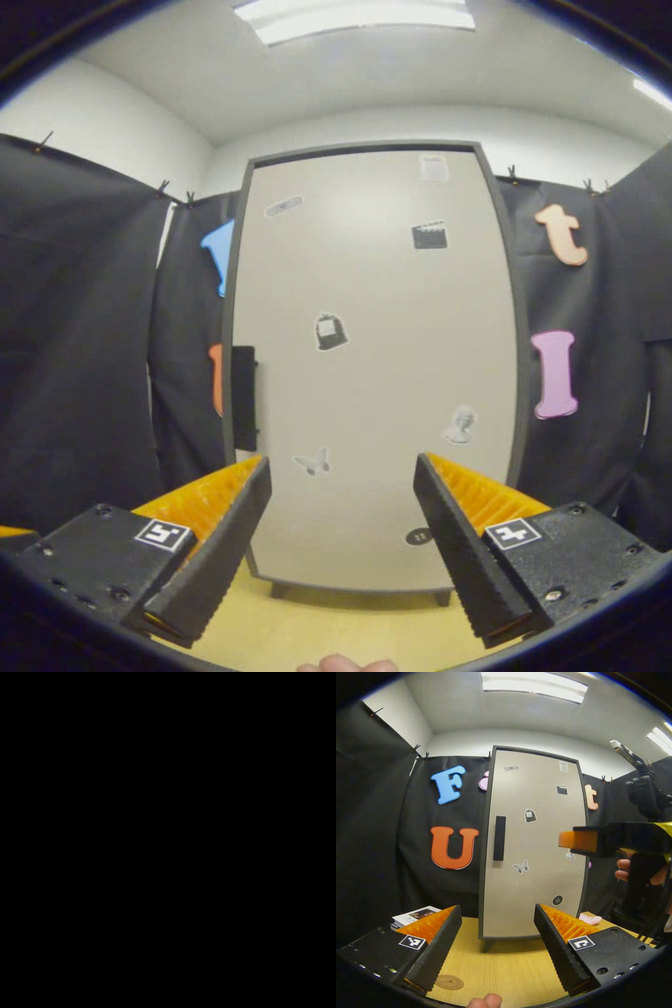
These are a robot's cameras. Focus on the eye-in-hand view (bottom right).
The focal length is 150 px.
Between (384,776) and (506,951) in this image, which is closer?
(506,951)

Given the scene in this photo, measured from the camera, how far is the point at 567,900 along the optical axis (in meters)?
0.45

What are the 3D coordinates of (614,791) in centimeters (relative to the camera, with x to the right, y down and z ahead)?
(103.0, -51.6, 103.2)

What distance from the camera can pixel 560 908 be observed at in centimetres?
45.0

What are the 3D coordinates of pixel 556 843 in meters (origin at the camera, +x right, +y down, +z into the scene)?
(0.174, 0.011, 0.469)

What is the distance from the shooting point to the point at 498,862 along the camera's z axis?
1.456 feet

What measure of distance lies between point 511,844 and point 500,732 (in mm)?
1761

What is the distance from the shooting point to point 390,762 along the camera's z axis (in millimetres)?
610

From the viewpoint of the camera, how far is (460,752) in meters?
1.28

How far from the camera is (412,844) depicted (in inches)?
31.37

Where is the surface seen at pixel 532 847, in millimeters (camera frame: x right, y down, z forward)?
(91, 26, 460)

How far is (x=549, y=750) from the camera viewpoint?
4.210 feet

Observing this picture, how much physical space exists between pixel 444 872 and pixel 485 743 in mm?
1529

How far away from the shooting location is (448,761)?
0.99 metres

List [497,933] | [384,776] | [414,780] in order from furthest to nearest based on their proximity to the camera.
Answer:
1. [414,780]
2. [384,776]
3. [497,933]

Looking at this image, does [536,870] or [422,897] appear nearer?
[536,870]

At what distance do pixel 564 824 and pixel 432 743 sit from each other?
6.236 feet

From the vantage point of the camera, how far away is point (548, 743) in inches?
51.19

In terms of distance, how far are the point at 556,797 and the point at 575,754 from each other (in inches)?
52.93

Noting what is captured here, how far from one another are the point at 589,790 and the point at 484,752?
107.7cm

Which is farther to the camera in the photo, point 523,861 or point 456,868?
point 456,868

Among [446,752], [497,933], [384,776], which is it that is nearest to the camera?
[497,933]

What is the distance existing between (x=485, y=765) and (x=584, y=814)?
0.94m
